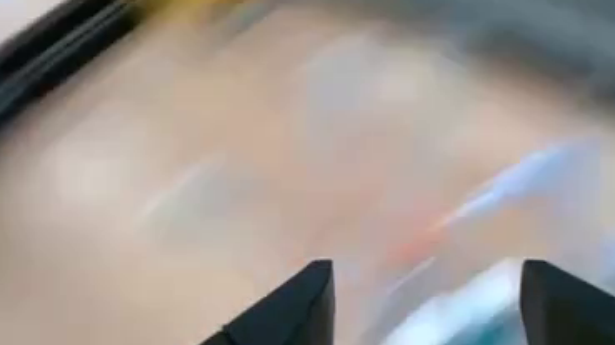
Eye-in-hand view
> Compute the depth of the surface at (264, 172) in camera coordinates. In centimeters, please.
approx. 45 cm
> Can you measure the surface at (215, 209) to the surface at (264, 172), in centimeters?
approx. 5 cm
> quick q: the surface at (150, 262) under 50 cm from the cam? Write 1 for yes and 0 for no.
1
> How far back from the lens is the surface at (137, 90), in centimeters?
approx. 54 cm
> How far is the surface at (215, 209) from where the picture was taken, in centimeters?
approx. 44 cm
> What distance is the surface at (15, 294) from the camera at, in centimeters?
approx. 43 cm
